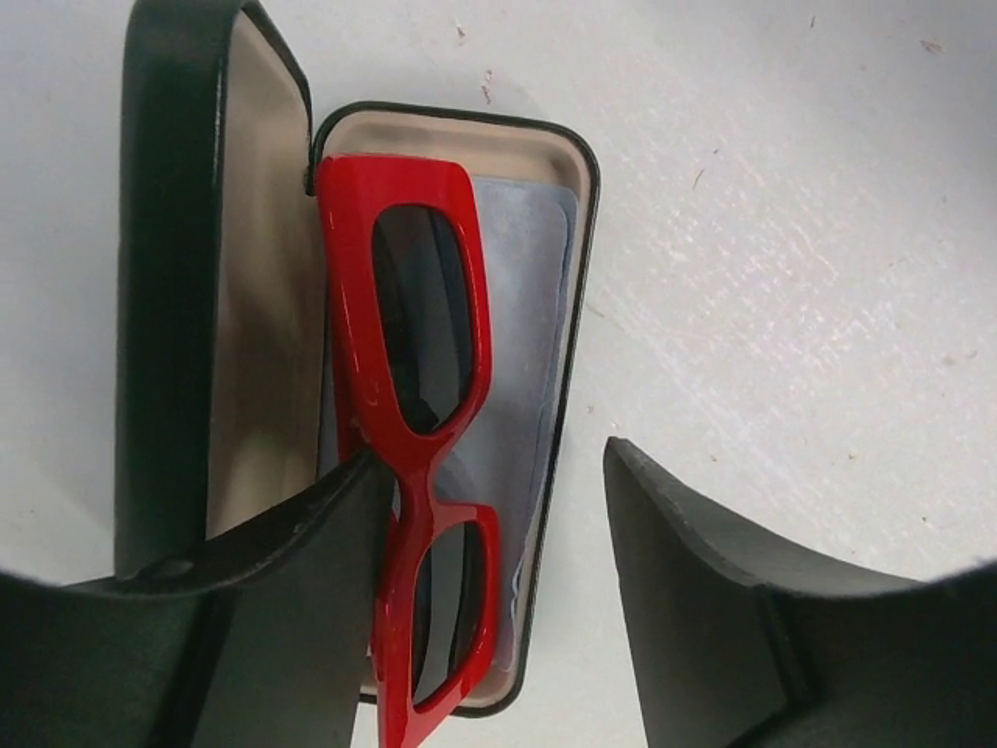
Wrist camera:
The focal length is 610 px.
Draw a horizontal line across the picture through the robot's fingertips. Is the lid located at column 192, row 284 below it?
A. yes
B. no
B
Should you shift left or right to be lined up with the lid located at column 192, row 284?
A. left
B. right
A
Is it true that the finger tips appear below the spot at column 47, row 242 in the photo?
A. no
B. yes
B
